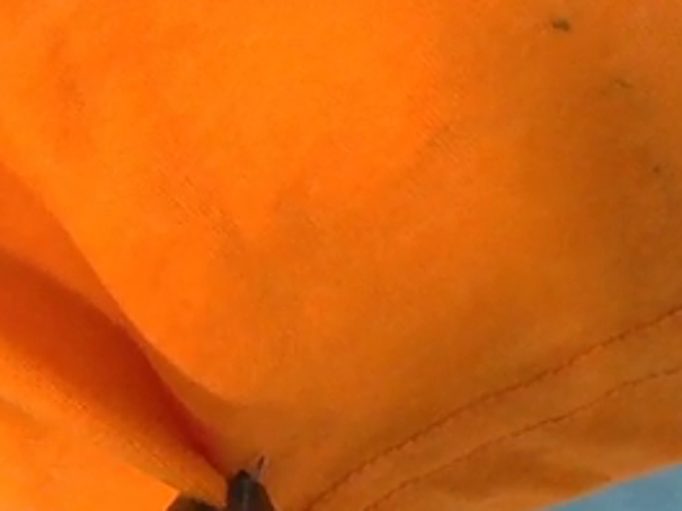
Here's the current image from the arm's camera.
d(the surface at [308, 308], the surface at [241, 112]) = 0.028 meters.
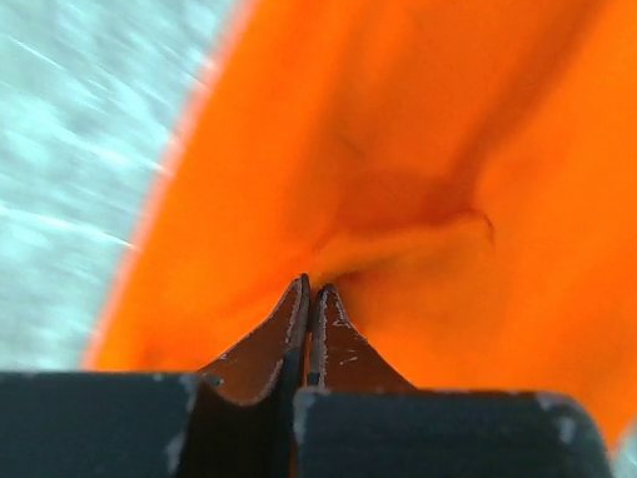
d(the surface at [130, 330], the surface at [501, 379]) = 0.149 meters.
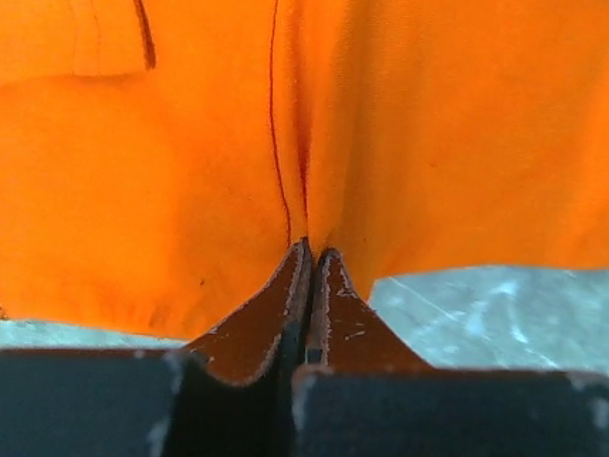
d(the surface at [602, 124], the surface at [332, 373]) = 0.152 meters.
